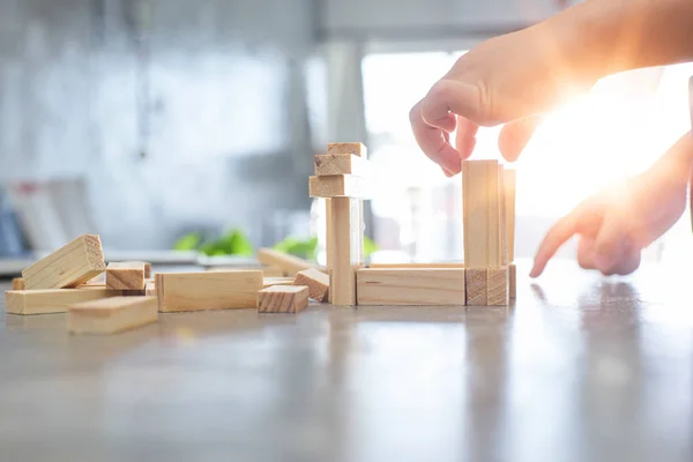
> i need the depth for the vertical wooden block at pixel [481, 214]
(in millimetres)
roughly 744 mm
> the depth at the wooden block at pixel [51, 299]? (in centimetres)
roughly 72.1 cm
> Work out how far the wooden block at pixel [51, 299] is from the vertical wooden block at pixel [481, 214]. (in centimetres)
roughly 29.8 cm
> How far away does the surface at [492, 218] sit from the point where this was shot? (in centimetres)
roughly 74.4 cm
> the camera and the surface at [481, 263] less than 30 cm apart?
no
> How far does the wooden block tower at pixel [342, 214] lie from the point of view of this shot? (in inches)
roughly 29.6 in
